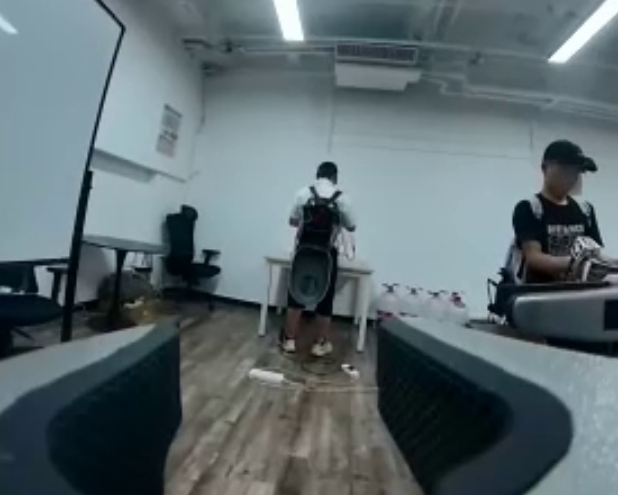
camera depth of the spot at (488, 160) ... 4.14 m.
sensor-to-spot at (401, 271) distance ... 4.30 m.
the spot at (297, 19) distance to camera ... 2.60 m.
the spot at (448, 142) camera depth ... 4.18 m.
